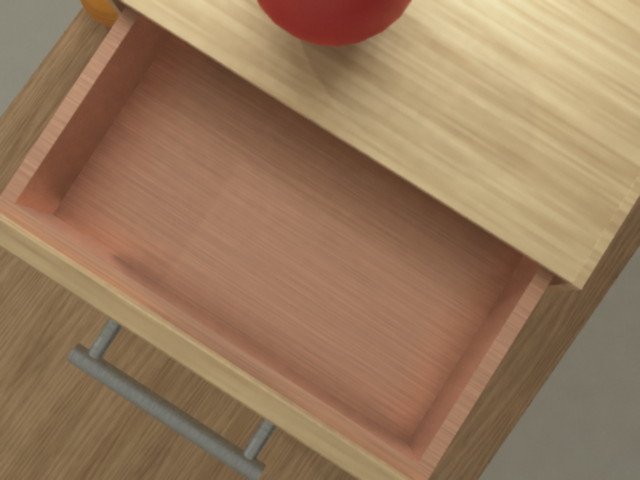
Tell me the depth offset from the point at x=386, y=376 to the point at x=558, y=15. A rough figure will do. -7 cm
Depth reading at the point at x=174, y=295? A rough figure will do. 47 cm
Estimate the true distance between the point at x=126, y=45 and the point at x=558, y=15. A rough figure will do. 21 cm
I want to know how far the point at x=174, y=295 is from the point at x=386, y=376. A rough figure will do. 12 cm
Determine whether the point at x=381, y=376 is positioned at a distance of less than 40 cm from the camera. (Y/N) N
